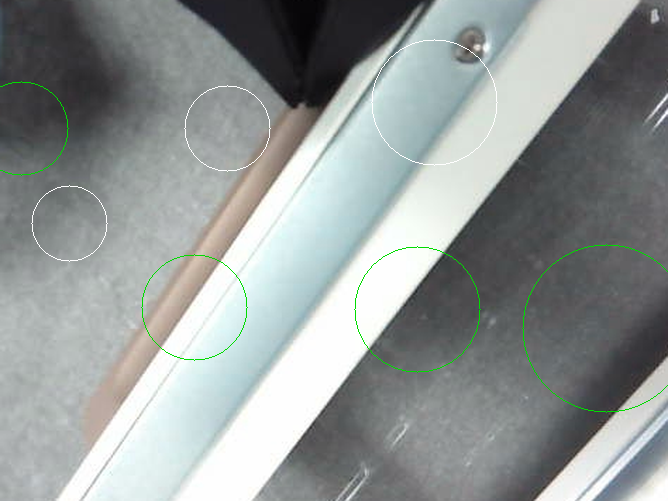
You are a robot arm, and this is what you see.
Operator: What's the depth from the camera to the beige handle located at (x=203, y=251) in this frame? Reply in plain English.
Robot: Approximately 14.5 centimeters.
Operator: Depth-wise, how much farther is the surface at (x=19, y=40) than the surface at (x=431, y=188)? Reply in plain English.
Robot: It's 8.1 centimeters deeper.
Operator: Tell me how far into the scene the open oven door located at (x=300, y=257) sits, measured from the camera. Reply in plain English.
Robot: It's 11.4 centimeters away.
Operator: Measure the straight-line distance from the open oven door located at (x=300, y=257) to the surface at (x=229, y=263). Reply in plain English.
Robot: About 1.3 centimeters.
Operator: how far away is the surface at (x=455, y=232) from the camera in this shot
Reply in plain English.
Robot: Looks like 11.7 centimeters.
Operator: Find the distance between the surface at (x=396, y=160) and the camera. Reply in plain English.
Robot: Looks like 11.0 centimeters.
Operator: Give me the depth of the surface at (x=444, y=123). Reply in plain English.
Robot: The depth is 10.9 centimeters.
